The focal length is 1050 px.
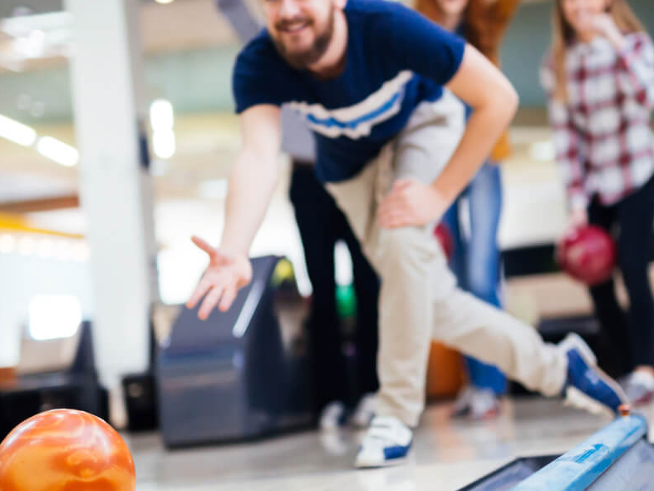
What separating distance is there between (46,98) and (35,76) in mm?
975

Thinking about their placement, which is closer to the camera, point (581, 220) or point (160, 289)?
point (581, 220)

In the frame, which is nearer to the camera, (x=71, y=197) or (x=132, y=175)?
(x=132, y=175)

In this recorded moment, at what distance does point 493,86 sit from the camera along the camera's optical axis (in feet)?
7.50

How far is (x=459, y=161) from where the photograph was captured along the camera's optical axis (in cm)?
238

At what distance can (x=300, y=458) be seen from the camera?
2.80m

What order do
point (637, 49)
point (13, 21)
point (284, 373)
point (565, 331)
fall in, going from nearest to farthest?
point (637, 49), point (284, 373), point (565, 331), point (13, 21)

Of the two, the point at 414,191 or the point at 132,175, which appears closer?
the point at 414,191

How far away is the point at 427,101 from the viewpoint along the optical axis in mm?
2575

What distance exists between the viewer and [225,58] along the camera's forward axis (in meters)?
9.33

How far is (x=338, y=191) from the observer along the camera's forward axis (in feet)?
8.75

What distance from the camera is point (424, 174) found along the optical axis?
247 cm

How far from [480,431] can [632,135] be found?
3.68ft

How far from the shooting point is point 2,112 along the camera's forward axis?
10.8 metres

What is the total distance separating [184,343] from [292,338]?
1.79ft

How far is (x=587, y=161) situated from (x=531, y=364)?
1.25m

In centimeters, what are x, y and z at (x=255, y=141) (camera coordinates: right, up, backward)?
(-16, 23, -231)

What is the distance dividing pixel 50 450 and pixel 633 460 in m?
1.06

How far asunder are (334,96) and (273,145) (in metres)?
0.17

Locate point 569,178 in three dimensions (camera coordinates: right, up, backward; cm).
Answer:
(83, 23, -355)

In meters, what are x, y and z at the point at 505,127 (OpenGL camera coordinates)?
(0.43, 0.28, -2.52)

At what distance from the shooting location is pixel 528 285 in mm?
5055

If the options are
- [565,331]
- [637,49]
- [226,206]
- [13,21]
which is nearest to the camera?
[226,206]
